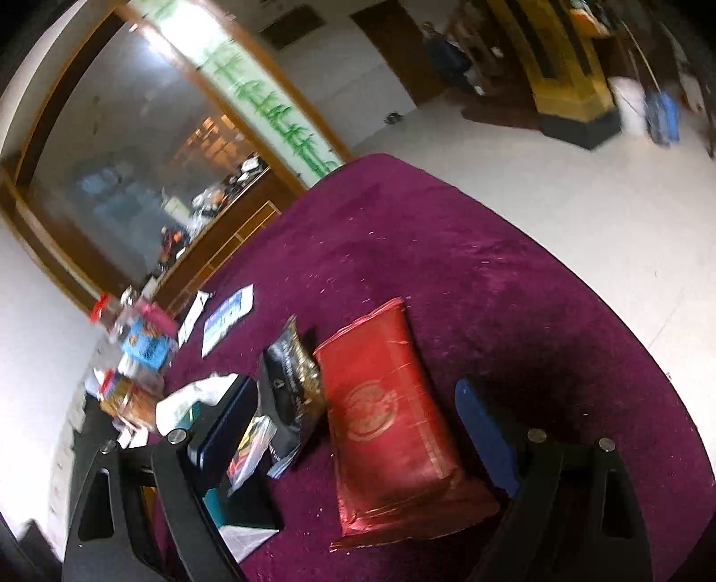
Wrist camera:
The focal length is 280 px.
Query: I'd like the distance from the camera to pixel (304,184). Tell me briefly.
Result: Estimated at 111.5cm.
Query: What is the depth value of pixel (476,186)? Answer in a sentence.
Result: I'd say 150.5cm.
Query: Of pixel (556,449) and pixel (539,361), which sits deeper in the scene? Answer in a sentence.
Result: I think pixel (539,361).
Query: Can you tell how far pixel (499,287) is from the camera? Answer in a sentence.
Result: It's roughly 16.5cm from the lens.
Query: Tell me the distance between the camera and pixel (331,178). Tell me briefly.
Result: Roughly 54.6cm.
